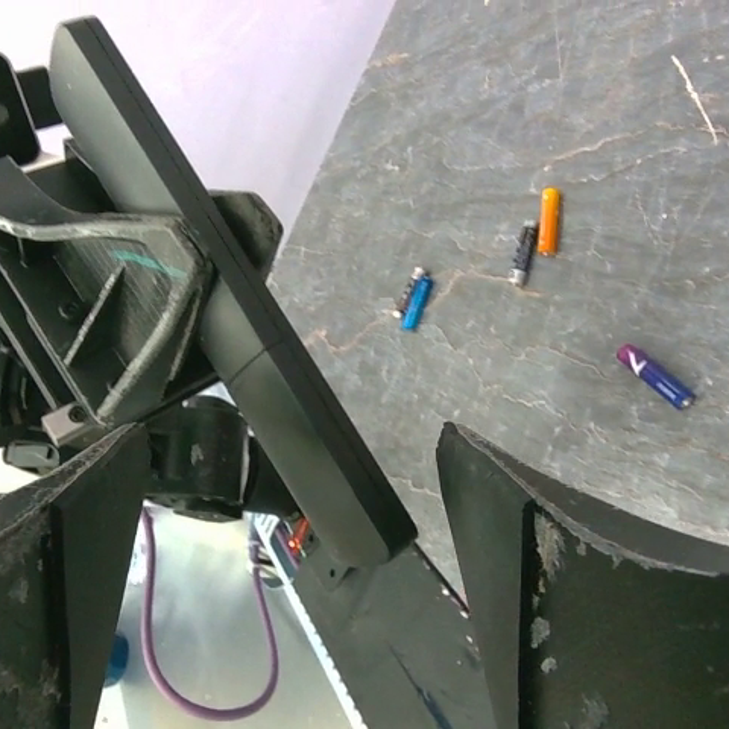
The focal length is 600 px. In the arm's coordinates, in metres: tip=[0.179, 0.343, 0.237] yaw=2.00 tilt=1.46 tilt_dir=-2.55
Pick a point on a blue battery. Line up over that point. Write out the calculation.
Blue battery: pixel (631, 356)
Where the gripper would land: (290, 438)
Error right in the picture ≈ -0.002 m
Error up in the picture ≈ 0.092 m
Picture right, in the arm's axes = (cos(yaw), sin(yaw)) = (cos(2.00), sin(2.00)) = (-0.416, 0.909)
Picture up, in the arm's axes = (-sin(yaw), cos(yaw)) = (-0.909, -0.416)
Move = error right × picture right + error up × picture up = -0.002 × (-0.416, 0.909) + 0.092 × (-0.909, -0.416) = (-0.083, -0.040) m
Goal = tip + move = (0.179, 0.343) + (-0.083, -0.040) = (0.096, 0.303) m
Length of the move = √((-0.083)² + (-0.040)²) = 0.092 m
Lined up already (within 0.02 m)? 0.092 ≥ 0.02, so no
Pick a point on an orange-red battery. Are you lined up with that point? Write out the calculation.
Orange-red battery: pixel (550, 196)
Where the gripper would land: (290, 438)
Error right in the picture ≈ -0.017 m (measured in the arm's xy plane; from this camera angle, the point appears right of the landing spot)
Error up in the picture ≈ 0.212 m
Picture right, in the arm's axes = (cos(yaw), sin(yaw)) = (cos(2.00), sin(2.00)) = (-0.416, 0.909)
Picture up, in the arm's axes = (-sin(yaw), cos(yaw)) = (-0.909, -0.416)
Move = error right × picture right + error up × picture up = -0.017 × (-0.416, 0.909) + 0.212 × (-0.909, -0.416) = (-0.186, -0.104) m
Goal = tip + move = (0.179, 0.343) + (-0.186, -0.104) = (-0.007, 0.239) m
Length of the move = √((-0.186)² + (-0.104)²) = 0.213 m
Lined up (within 0.02 m)? 0.213 ≥ 0.02, so no
